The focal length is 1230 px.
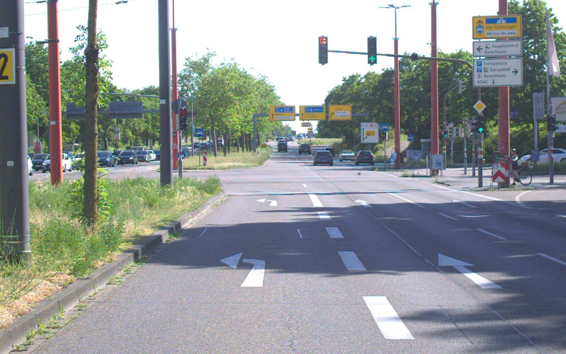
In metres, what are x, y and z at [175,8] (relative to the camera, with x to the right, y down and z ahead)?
(-2.79, -4.36, 31.96)

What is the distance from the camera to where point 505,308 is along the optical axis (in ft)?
41.1

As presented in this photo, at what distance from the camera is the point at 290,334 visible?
10.5m

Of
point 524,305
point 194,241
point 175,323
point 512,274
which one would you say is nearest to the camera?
point 175,323

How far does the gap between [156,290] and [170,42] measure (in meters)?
18.9

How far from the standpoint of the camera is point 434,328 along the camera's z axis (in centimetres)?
1099

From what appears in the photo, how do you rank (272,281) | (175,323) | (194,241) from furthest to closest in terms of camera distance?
(194,241)
(272,281)
(175,323)

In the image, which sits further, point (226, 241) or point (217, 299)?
point (226, 241)

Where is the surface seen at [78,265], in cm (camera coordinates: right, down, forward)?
(-226, 97, 1356)

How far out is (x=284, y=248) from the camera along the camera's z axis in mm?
19644

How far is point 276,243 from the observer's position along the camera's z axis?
20.8m

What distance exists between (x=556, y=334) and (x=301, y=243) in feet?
34.1

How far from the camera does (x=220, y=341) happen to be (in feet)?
32.6

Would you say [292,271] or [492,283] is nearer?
[492,283]

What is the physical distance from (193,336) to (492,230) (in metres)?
15.1

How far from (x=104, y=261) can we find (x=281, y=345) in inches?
200

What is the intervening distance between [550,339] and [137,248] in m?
8.23

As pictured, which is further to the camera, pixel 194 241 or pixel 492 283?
pixel 194 241

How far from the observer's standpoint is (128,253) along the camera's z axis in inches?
657

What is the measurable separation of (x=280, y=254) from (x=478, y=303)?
19.6 ft

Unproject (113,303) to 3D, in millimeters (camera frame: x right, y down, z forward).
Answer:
(-1723, 1274, 12478)

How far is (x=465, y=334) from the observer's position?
10.7m

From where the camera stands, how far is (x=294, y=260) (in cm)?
1757
